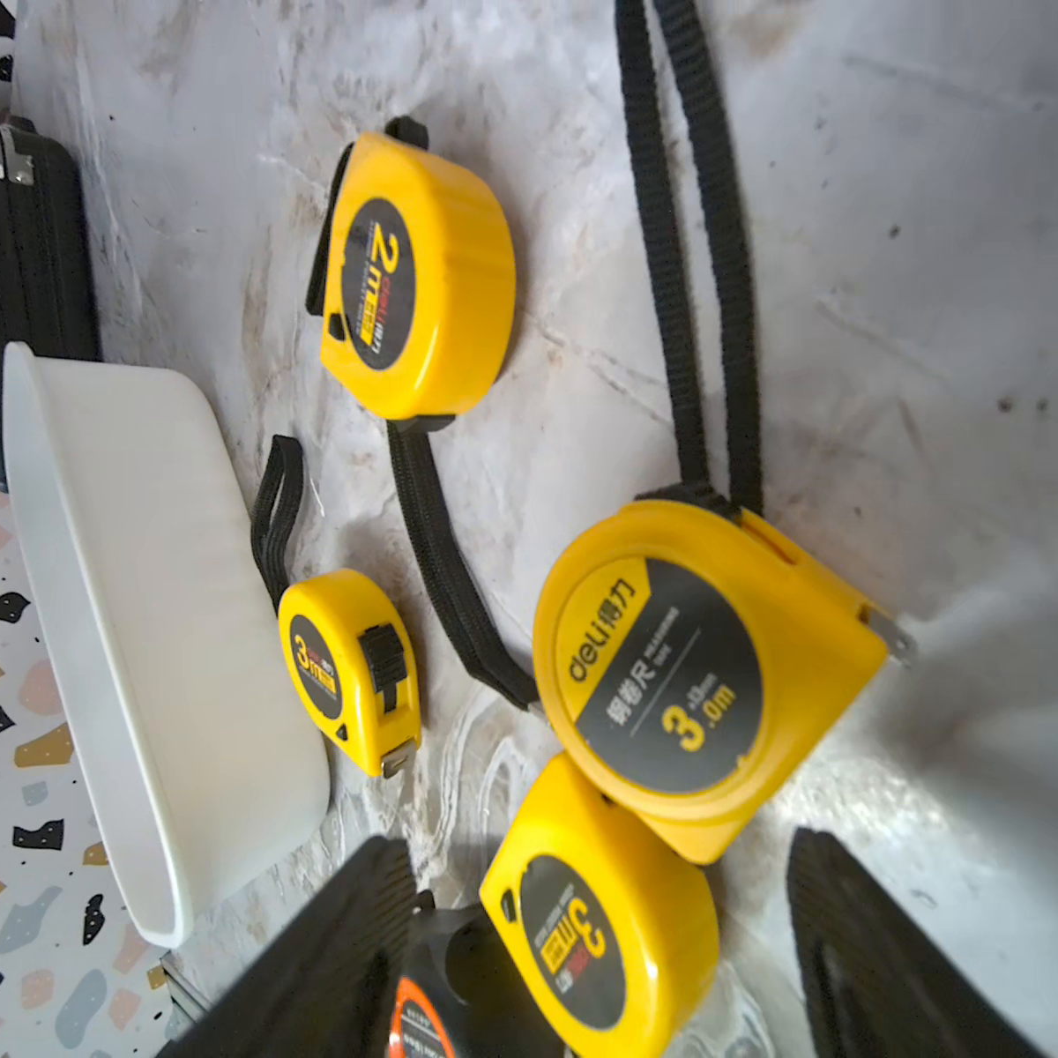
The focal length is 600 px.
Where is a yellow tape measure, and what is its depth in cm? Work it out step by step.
Position in the image: (346, 644)
Edge pixels: (320, 576), (393, 773)
Size in pixels = sqrt((393 - 320)^2 + (773 - 576)^2) = 210 px
Actual size ≈ 6.4 cm
Depth = focal length * actual size / size in pixels = 600 * 6.4 / 210 = 18.3 cm
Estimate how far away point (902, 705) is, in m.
0.103
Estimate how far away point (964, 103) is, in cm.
8.3
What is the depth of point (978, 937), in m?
0.101
